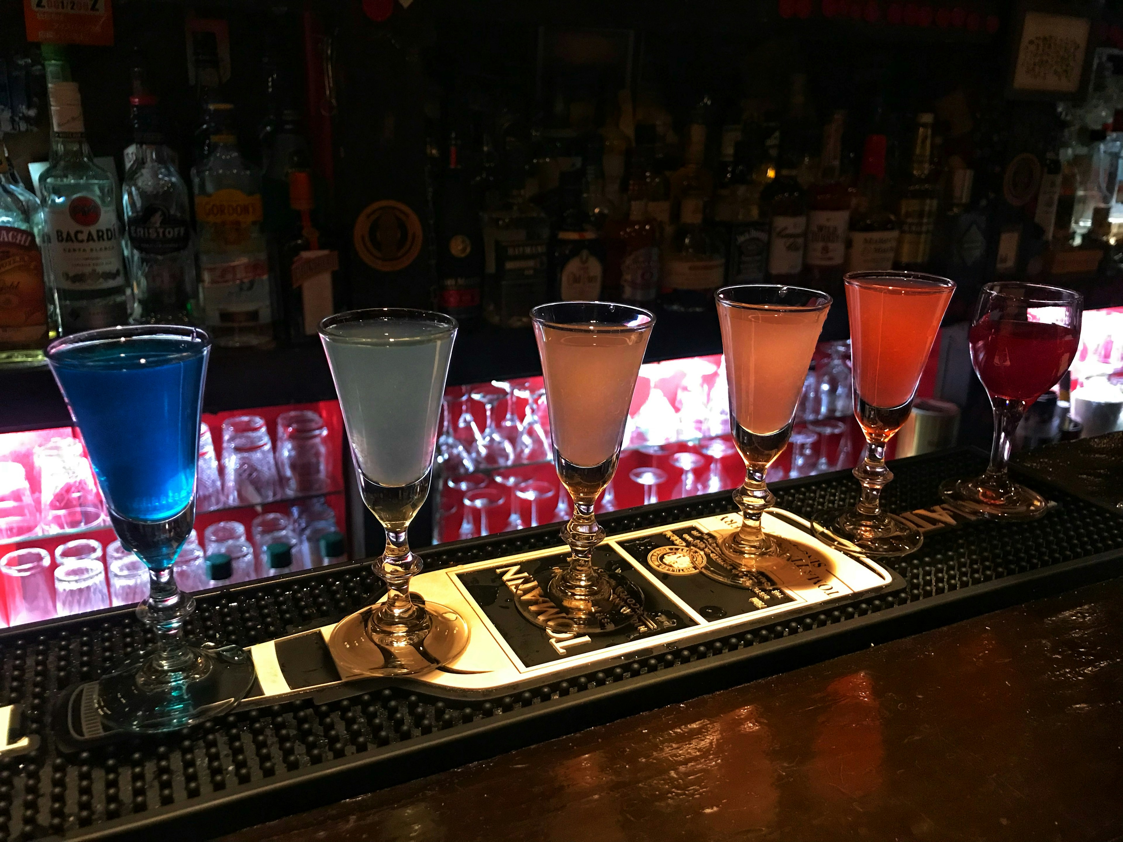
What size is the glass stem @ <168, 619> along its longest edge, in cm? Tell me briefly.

close to 4 centimeters

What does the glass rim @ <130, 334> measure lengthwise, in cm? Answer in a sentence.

It's 6 centimeters long.

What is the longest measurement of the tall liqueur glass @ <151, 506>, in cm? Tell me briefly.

14 centimeters, roughly.

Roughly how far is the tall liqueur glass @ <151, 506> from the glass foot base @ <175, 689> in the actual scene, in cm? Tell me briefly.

~6 centimeters

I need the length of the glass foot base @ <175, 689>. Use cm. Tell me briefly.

6 centimeters end to end.

